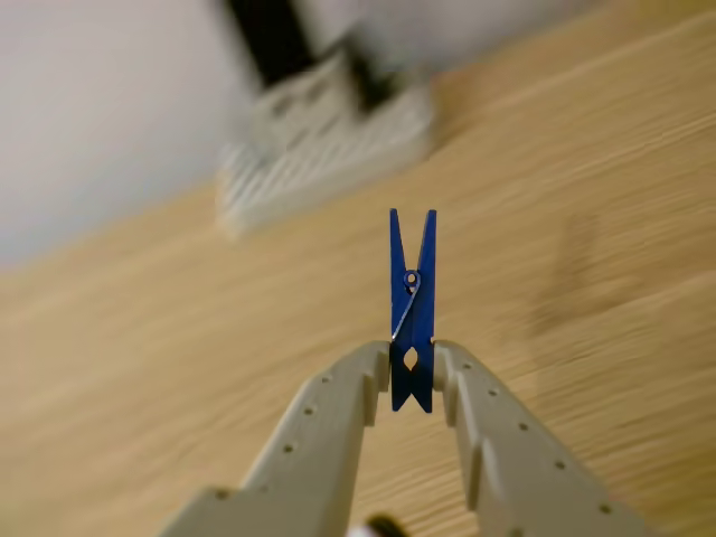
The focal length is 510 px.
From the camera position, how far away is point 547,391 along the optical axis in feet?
0.743

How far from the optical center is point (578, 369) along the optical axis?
22.5cm

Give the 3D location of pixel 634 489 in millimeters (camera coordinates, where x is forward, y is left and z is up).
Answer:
(176, -128, -105)

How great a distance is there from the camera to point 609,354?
0.222 meters

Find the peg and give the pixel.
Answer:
(411, 313)

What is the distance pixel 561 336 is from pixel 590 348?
0.018 m

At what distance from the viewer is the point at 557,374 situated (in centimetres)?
22.9

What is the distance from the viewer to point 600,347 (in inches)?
8.93

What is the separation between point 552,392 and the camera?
0.738 ft

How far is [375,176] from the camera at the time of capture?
0.369 metres

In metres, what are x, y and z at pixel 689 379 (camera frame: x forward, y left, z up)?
(0.193, -0.165, -0.061)

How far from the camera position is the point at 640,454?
18.5 cm
